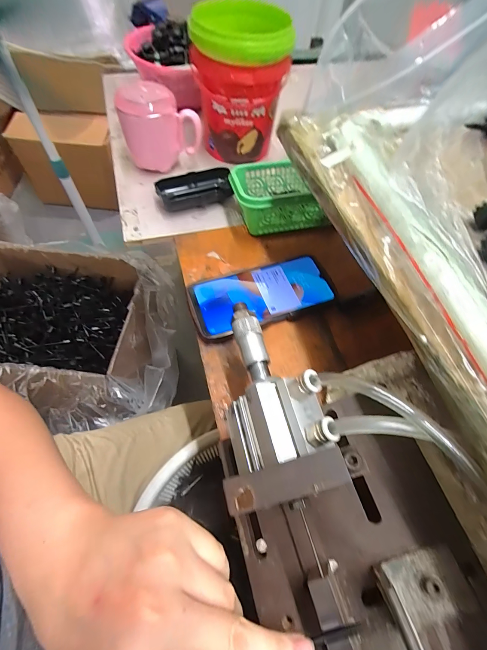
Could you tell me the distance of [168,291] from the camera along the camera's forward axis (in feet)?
2.311

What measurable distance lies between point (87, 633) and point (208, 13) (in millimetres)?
612

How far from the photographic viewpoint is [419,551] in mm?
179

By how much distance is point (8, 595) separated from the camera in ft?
0.765

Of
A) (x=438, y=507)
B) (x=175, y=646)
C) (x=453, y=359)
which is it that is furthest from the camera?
(x=438, y=507)

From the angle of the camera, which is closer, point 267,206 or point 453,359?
point 453,359

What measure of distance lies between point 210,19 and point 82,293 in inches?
23.33

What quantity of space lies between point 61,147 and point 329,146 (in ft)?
4.700

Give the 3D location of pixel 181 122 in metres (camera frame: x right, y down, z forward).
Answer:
(-0.086, -0.277, 0.423)

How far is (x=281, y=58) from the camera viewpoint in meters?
0.395

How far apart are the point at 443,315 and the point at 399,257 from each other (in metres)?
0.050

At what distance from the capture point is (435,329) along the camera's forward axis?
170mm

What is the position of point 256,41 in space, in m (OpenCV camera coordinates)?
(0.015, -0.337, 0.371)

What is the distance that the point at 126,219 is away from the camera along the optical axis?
0.418 m

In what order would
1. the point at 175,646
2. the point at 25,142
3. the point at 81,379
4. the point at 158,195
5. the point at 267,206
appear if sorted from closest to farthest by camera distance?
1. the point at 175,646
2. the point at 267,206
3. the point at 158,195
4. the point at 81,379
5. the point at 25,142

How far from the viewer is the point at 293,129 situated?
0.295 meters

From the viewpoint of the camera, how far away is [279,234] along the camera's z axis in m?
0.405

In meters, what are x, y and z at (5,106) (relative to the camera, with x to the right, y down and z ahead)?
(-1.154, -1.053, 1.501)

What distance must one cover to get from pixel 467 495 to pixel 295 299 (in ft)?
0.746

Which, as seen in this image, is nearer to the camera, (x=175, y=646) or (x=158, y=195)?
(x=175, y=646)

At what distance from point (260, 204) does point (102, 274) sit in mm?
569

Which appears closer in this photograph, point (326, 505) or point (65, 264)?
point (326, 505)

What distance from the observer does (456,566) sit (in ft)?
0.563
